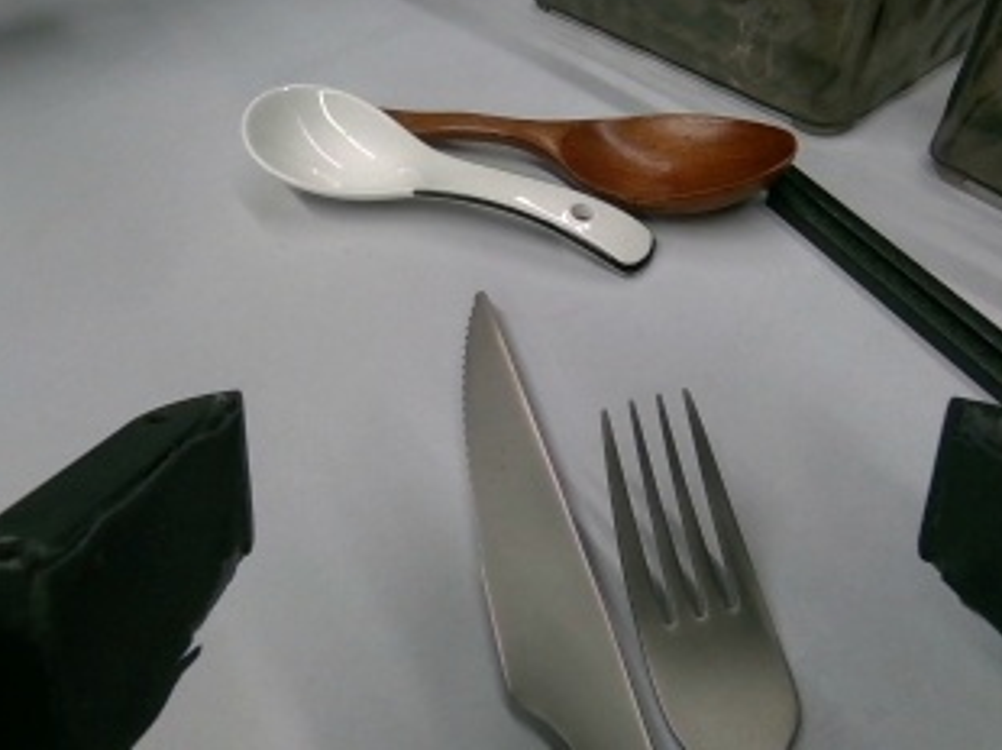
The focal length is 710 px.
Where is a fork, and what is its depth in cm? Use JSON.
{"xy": [706, 632], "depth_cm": 12.4}
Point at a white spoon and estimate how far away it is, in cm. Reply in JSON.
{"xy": [321, 137], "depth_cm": 22.3}
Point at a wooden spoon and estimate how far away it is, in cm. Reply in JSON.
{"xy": [667, 163], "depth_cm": 19.0}
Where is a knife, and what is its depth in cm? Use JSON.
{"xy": [567, 686], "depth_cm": 12.0}
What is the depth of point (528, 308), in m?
0.181
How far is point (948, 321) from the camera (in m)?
0.158
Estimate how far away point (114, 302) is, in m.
0.206
